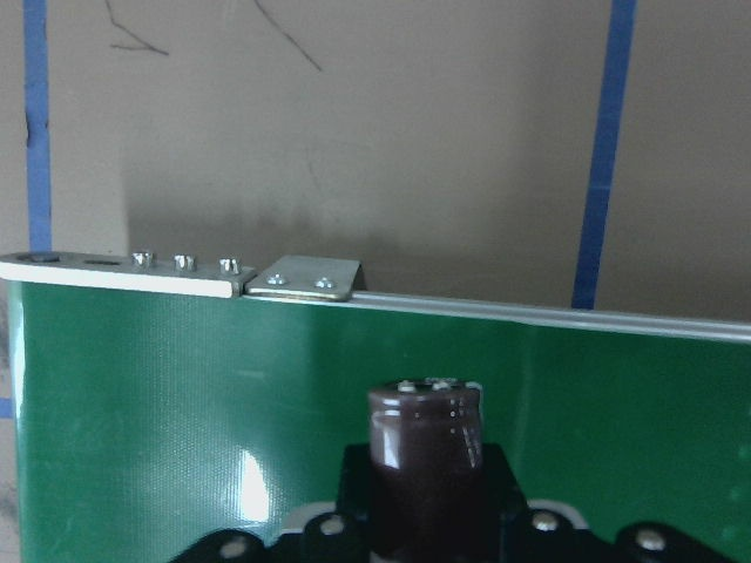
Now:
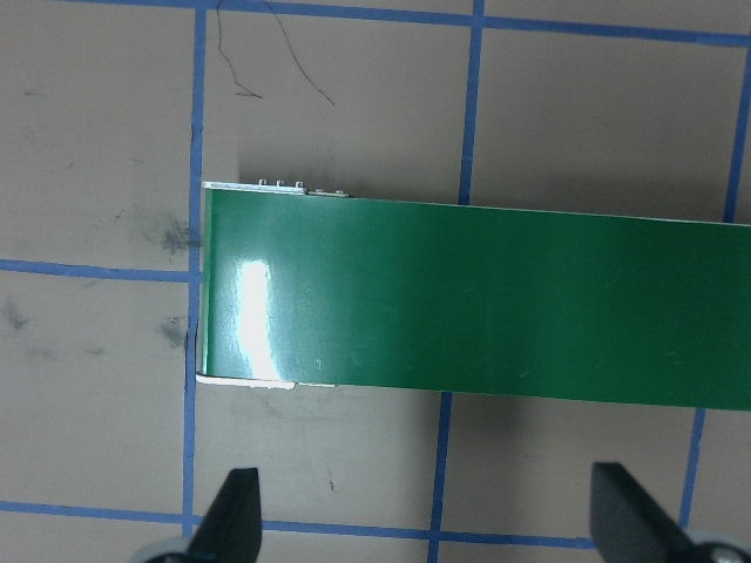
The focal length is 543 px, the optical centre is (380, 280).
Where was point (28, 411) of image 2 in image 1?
out of view
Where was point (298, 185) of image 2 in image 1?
[227, 272]
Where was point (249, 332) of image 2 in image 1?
out of view
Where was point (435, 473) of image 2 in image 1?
out of view
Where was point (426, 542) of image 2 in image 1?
out of view
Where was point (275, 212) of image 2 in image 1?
[168, 335]
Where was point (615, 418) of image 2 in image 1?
out of view
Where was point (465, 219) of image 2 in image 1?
[629, 359]
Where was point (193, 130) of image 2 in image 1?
[29, 123]
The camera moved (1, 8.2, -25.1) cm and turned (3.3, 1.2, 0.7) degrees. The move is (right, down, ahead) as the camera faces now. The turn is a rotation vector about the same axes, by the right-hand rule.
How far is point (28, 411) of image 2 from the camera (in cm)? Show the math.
In image 1: out of view, so can't triangulate
Depth ≈ 51.5 cm
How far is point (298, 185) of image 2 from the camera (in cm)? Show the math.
In image 1: (227, 272)
Lens distortion: small
Corrected for the turn = (227, 272) rotated by (-3.3, -1.2, -0.7) degrees = (215, 305)
Disparity in y = 305 - 185 = 120 px
Pixels from centre = 305 - 280 = 25 px
Depth = (focal length · move down - pixels from centre · move ahead) / disparity = (543 · 8.2 - 25 · (-25.1)) / 120 = (4452.6 - (-627.5)) / 120 = 5080.1 / 120 = 42.3 cm
